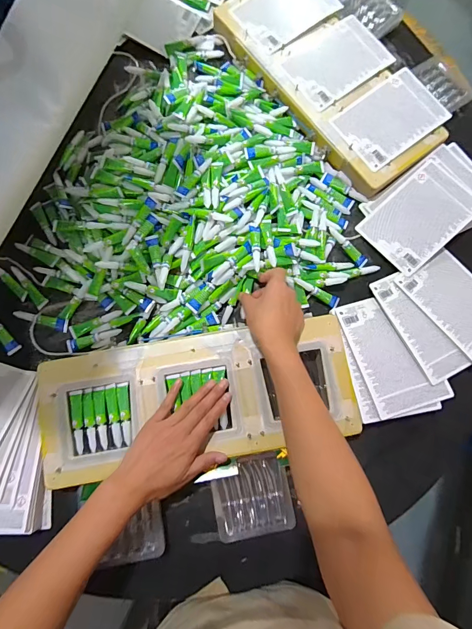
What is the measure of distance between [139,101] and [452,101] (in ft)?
1.782

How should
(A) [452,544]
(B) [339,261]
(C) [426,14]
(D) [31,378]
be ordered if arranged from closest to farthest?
(D) [31,378]
(B) [339,261]
(A) [452,544]
(C) [426,14]

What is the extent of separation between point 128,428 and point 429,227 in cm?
54.1

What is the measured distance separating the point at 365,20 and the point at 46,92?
1.860 ft

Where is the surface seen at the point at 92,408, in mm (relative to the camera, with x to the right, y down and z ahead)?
(-196, 128, 463)

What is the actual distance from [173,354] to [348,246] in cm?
31.3

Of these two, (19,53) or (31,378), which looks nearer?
(19,53)

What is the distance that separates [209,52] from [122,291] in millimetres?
458

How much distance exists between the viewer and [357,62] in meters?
0.563

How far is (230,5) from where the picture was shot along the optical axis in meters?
0.589

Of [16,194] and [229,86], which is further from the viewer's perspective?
[229,86]

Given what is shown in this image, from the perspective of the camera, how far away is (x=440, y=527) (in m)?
1.181

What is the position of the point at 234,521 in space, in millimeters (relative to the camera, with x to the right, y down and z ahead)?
(-2, 282, 463)

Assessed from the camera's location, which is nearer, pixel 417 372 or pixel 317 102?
pixel 417 372

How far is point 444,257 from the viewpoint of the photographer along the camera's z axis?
1.792 ft

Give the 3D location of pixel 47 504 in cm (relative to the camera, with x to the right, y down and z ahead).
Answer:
(-26.0, 26.2, 46.9)

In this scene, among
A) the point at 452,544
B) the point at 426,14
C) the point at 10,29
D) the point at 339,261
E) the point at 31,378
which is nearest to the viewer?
the point at 10,29

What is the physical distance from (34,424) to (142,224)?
1.060 ft

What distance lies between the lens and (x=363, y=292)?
1.745 ft

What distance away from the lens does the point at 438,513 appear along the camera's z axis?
1197mm

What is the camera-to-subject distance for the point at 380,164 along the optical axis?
53.8 centimetres

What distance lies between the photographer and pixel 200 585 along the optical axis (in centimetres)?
46.5

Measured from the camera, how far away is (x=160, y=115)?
0.556 m
